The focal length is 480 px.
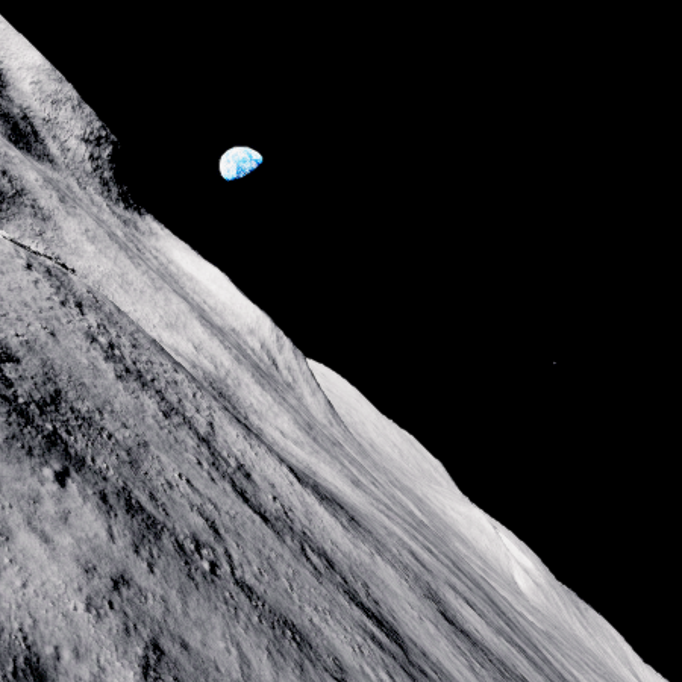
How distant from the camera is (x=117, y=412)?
25.3 metres

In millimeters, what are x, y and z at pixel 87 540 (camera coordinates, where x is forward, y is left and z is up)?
(12854, 6507, -5183)

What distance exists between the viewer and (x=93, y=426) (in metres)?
21.1

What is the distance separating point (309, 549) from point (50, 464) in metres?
18.6

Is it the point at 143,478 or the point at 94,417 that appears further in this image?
the point at 94,417

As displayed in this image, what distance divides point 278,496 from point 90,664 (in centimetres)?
2738

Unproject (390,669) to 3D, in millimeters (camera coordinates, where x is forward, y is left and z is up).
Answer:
(20838, -2189, -14379)

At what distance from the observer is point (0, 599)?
9144 millimetres

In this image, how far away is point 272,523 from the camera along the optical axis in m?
28.5

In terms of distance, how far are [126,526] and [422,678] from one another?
56.0 ft

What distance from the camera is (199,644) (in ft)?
40.0

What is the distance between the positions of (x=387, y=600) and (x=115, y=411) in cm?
2190

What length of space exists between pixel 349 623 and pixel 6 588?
55.1 ft

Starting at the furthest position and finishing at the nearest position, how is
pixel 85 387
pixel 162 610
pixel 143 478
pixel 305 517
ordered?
1. pixel 305 517
2. pixel 85 387
3. pixel 143 478
4. pixel 162 610

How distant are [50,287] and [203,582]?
1228 inches

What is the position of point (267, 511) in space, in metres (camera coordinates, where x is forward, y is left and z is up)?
(30.20, 4.47, -10.66)

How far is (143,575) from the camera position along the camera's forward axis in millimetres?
13236

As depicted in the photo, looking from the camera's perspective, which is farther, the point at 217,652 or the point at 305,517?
the point at 305,517

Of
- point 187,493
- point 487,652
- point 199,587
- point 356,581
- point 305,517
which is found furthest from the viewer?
point 487,652

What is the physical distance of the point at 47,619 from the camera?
9432 mm

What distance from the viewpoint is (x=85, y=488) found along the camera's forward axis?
15.3m

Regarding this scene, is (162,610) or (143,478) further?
(143,478)

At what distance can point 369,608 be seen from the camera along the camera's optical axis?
28.0m
